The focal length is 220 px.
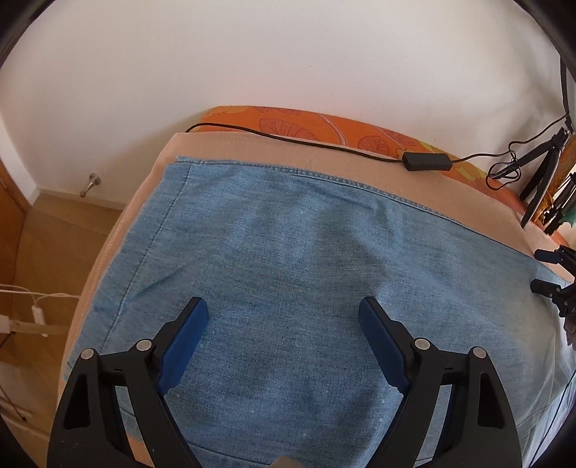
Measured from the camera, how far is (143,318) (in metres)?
0.105

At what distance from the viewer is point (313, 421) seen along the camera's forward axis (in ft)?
0.271

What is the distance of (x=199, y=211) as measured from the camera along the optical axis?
5.90 inches

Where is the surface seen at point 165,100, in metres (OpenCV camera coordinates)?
(-0.202, -0.234, 0.284)

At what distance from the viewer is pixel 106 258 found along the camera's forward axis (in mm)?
127

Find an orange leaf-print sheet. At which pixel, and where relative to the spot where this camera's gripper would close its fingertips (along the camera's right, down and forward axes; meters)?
(288,126), offset (0.004, -0.170, 0.114)

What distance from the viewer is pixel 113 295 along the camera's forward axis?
0.110m

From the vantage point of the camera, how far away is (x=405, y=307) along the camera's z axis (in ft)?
0.393

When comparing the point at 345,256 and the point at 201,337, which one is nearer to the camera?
the point at 201,337

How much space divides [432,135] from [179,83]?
1.305 ft

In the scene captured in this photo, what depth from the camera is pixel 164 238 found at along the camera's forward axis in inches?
5.35

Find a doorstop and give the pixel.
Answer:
(90, 184)

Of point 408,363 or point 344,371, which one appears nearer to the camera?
point 408,363

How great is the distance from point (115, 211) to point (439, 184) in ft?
2.590

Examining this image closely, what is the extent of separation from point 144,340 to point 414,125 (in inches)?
14.56

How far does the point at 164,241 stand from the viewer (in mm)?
134

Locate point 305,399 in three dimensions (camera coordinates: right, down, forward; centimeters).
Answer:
(1.0, 7.9, 9.0)

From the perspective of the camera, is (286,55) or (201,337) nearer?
(201,337)

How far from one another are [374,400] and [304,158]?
19.9 cm
